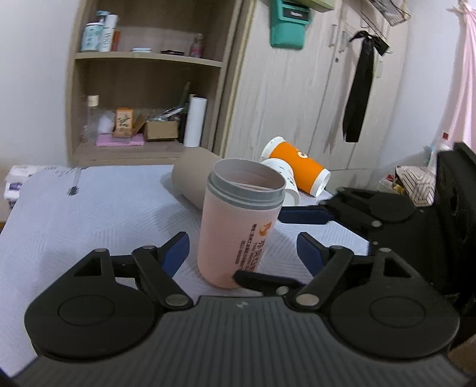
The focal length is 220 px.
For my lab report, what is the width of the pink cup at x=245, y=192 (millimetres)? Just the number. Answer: 56
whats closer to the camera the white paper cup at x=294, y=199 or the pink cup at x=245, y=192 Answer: pink cup
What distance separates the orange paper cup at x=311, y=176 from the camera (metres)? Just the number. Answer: 0.412
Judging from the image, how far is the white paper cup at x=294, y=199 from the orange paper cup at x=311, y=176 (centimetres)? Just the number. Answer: 10.1
